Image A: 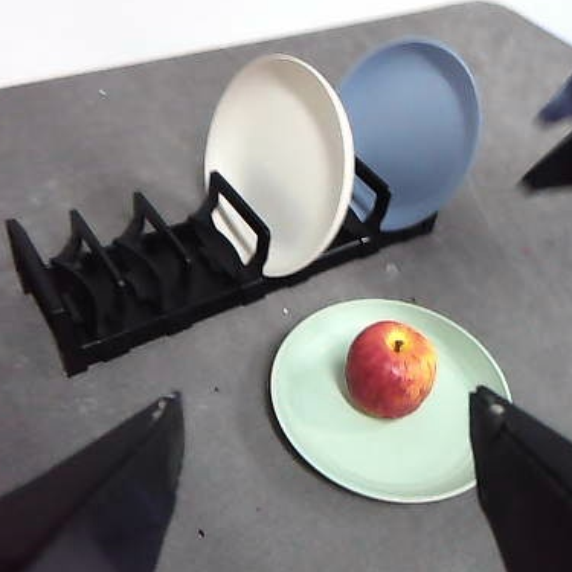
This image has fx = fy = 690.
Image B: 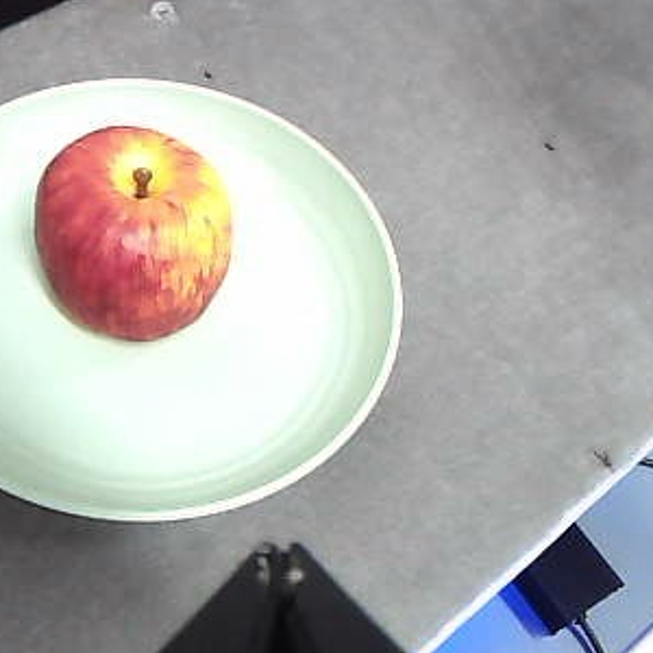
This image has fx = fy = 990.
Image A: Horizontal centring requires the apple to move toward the left.
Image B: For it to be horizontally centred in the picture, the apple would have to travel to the right.
